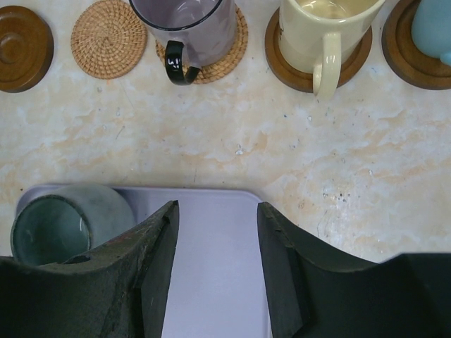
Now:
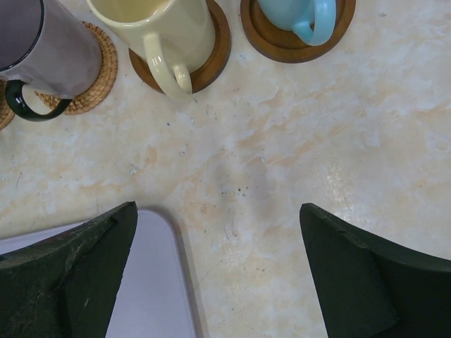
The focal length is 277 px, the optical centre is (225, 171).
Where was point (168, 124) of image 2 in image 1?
[285, 116]
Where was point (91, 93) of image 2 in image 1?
[214, 67]
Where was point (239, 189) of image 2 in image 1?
[341, 194]
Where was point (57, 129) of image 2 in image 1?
[170, 93]
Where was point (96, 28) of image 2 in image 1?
[236, 7]
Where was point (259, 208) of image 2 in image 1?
[356, 216]
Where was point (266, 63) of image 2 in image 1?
[396, 81]
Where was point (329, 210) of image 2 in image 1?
[423, 235]
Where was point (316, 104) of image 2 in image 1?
[435, 133]
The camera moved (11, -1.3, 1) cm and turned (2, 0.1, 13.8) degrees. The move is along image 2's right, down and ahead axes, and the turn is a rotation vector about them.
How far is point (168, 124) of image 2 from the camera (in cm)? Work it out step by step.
Same point in image 1: (285, 116)
Lens distortion: small
Without the rotation = (285, 116) rotated by (-2, -0.1, -13.8) degrees = (270, 113)
Disparity in x = 270 - 168 = 102 px
Pixels from centre = 270 - 225 = 45 px
Depth = (focal length * move right - pixels from centre * move ahead) / disparity = (277 * 11 - 45 * 1) / 102 = (3047 - 45) / 102 = 3002 / 102 = 29.4 cm
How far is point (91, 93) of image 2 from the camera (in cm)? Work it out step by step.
Same point in image 1: (214, 67)
Lens distortion: small
Without the rotation = (214, 67) rotated by (-2, -0.1, -13.8) degrees = (191, 83)
Disparity in x = 191 - 91 = 100 px
Pixels from centre = 191 - 225 = -34 px
Depth = (focal length * move right - pixels from centre * move ahead) / disparity = (277 * 11 - (-34) * 1) / 100 = (3047 - (-34)) / 100 = 3081 / 100 = 30.8 cm
